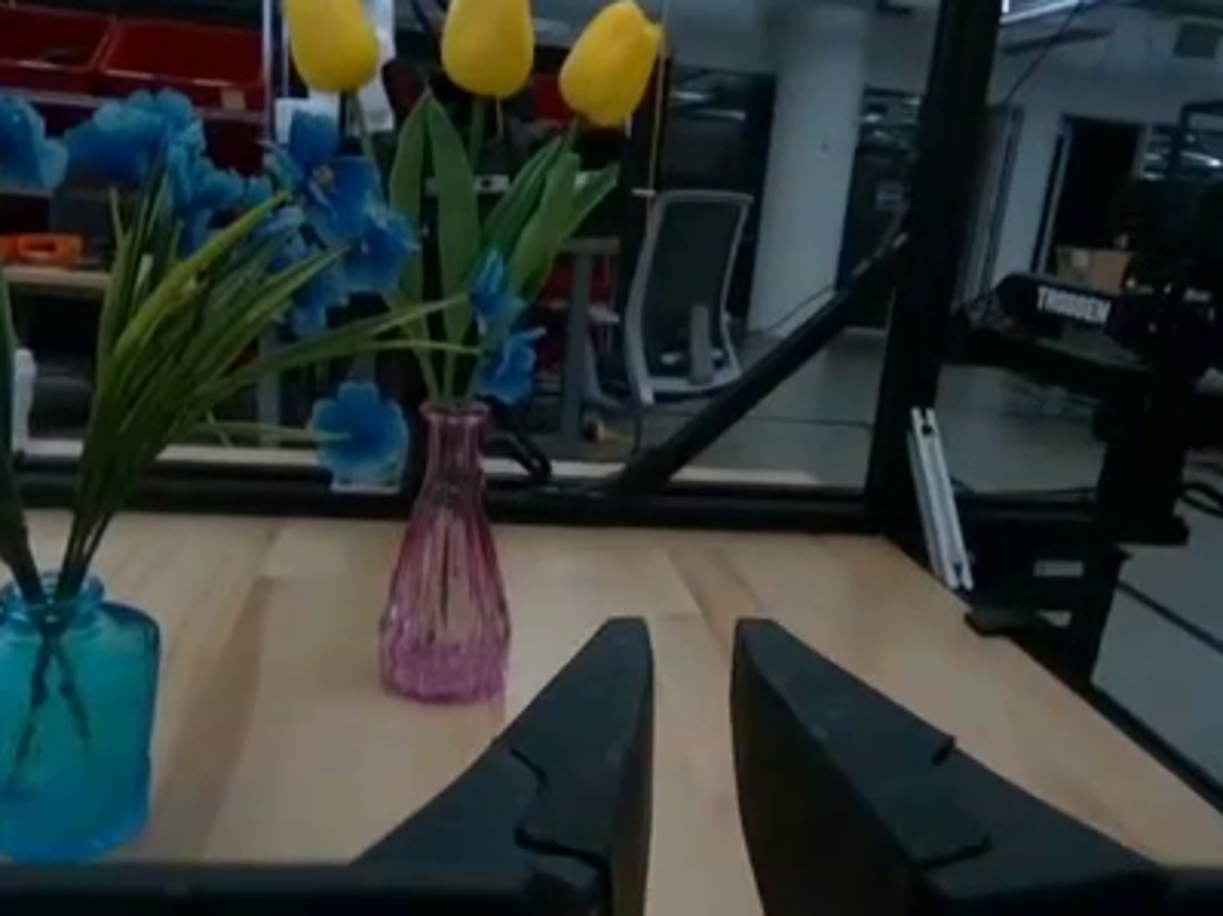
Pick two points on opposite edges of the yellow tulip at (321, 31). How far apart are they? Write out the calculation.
Actual size ~ 3.5 cm
Edges: (288, 38), (373, 22)
Size in the image = sqrt((373 - 288)**2 + (38 - 22)**2) = 86 px
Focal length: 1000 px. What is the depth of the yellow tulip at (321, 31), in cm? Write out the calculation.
Distance from the camera = focal length * actual size / size in the image = 1000 * 3.5 / 86 = 40.7 cm
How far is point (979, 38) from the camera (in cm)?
70.0
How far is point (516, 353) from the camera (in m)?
0.392
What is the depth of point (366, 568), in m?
0.653
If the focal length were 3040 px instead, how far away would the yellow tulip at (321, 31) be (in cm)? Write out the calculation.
Distance from the camera = focal length * actual size / size in the image = 3040 * 3.5 / 86 = 123.7 cm
